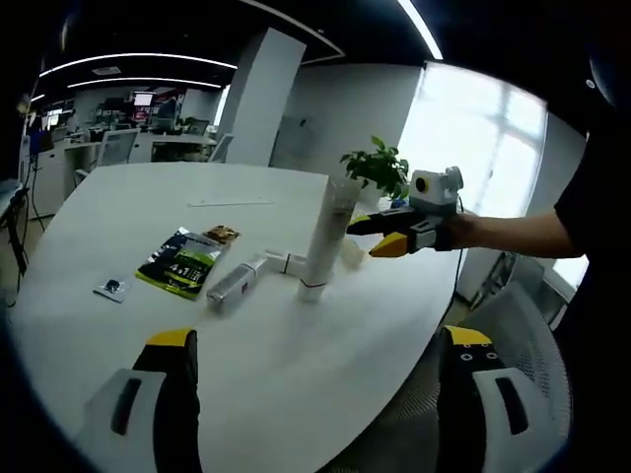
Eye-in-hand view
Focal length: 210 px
Q1. camera to the spot at pixel (349,141) distance pls
A1. 2773 mm.

Q2. What's the camera's distance to the tall white tube at (324,236)?
A2. 262 mm.

Q3. dist the tall white tube at (324,236) to the spot at pixel (495,282)?
A3. 2393 mm.

Q4. Tell me the distance between the camera and the potted plant at (379,168).
A4. 985 mm.

